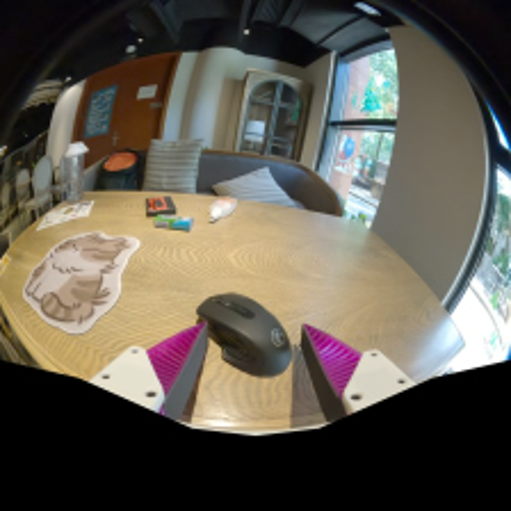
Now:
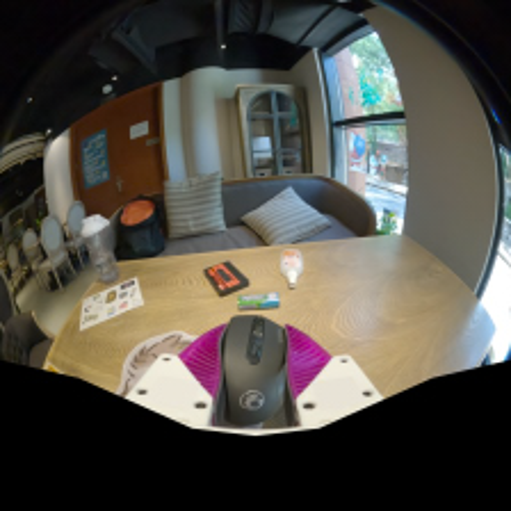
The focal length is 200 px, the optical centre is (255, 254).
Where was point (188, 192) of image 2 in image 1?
[169, 152]
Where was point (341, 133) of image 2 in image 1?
[334, 133]
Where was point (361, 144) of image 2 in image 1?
[351, 147]
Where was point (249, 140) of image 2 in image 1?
[245, 121]
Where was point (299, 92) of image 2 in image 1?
[307, 88]
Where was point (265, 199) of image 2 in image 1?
[240, 173]
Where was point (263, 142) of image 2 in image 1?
[257, 126]
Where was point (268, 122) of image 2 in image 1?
[267, 108]
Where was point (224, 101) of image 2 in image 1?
[233, 81]
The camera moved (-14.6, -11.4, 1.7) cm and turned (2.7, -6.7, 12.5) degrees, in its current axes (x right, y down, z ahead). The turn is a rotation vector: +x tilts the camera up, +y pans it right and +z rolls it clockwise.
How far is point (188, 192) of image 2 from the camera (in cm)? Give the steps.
In image 1: (169, 152)
Lens distortion: too large to triangulate
Depth ≈ 130.9 cm
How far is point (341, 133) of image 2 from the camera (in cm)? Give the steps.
In image 1: (334, 133)
Lens distortion: too large to triangulate
Depth ≈ 168.7 cm
